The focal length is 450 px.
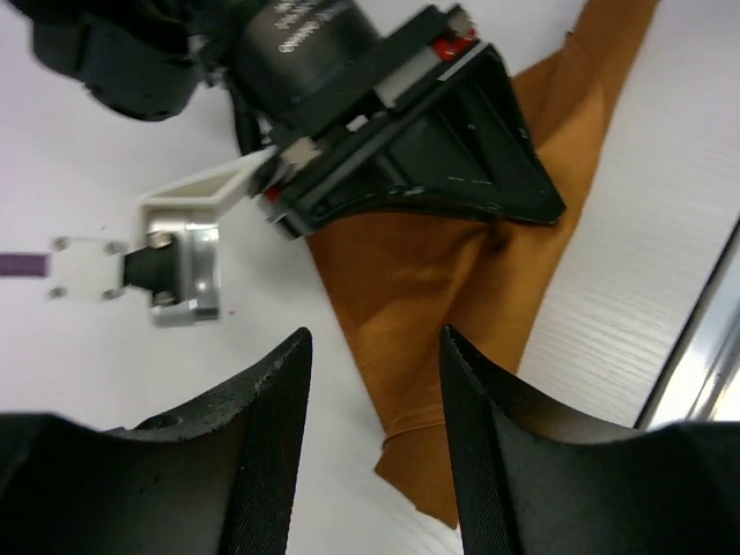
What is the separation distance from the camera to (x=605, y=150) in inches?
8.96

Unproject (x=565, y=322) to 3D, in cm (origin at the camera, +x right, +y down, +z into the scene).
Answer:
(8.8, 2.0, 21.0)

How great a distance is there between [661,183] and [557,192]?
5.7cm

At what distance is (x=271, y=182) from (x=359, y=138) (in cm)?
3.7

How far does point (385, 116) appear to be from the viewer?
159mm

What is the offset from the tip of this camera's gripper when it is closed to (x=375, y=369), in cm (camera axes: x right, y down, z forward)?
(0.1, 2.7, 8.2)

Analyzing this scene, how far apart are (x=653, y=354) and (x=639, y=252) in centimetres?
4.7

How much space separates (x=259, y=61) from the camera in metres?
0.159

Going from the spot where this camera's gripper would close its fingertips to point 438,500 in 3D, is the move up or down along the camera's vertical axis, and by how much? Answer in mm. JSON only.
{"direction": "down", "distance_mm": 77}

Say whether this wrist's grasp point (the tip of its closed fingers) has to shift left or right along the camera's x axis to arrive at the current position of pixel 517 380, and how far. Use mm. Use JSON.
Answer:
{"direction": "right", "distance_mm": 33}

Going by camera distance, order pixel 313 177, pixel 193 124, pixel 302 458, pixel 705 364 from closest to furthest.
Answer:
pixel 313 177, pixel 705 364, pixel 302 458, pixel 193 124

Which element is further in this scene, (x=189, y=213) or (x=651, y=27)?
(x=651, y=27)

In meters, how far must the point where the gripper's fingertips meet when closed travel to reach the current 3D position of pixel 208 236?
0.064

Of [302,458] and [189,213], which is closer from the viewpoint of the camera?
[189,213]

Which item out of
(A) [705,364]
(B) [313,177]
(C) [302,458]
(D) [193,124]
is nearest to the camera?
(B) [313,177]

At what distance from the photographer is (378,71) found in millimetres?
154

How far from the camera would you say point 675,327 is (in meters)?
0.195

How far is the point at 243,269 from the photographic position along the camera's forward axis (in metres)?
0.276

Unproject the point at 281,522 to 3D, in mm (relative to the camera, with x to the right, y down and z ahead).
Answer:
(-22, 57, 105)

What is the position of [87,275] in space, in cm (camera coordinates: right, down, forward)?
(-8.7, -0.1, 13.5)

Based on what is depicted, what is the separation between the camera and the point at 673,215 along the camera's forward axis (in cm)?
20.9

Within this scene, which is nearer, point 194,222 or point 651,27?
point 194,222

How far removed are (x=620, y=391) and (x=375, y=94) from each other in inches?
6.28

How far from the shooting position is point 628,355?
0.198 m

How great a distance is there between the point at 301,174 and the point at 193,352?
0.542 ft

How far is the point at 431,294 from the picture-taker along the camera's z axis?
23.4 centimetres

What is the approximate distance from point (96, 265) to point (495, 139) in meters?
0.154
